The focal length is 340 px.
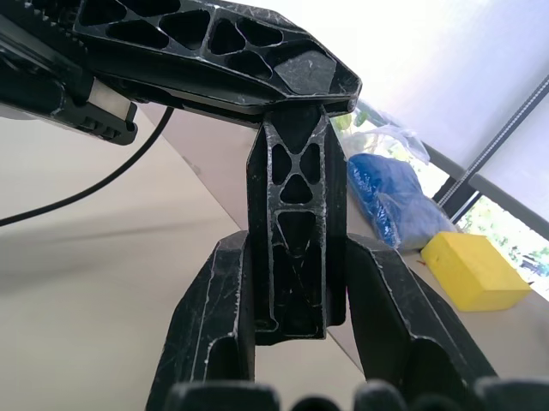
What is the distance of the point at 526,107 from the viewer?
0.650m

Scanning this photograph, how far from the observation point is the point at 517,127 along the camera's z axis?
67.0cm

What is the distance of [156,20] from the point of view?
8.4 centimetres

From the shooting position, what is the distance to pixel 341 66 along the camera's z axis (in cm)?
9.5

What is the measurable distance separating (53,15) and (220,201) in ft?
1.082

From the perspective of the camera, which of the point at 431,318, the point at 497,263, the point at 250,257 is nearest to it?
the point at 431,318

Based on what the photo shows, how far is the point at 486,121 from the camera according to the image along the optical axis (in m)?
0.699

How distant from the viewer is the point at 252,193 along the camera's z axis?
3.45 inches

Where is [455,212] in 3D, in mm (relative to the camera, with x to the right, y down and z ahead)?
(414, 22, 772)

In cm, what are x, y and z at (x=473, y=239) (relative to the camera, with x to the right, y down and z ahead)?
(27.9, 5.1, 46.9)

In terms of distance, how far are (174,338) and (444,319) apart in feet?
0.163

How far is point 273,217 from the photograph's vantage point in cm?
8.4

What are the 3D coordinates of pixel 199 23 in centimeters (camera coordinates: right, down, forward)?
(-2.0, -4.8, 8.8)

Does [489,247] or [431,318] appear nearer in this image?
[431,318]

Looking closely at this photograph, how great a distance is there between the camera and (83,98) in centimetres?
9.5

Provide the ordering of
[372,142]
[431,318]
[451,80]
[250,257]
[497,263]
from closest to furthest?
[431,318]
[250,257]
[497,263]
[372,142]
[451,80]

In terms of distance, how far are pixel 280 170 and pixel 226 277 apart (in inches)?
1.18

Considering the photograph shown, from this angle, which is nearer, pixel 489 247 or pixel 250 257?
pixel 250 257

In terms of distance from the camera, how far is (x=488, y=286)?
394mm

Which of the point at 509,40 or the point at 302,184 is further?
the point at 509,40

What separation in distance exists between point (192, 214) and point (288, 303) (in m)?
0.302

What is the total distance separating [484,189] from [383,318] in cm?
76.8

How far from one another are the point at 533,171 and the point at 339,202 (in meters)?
0.756
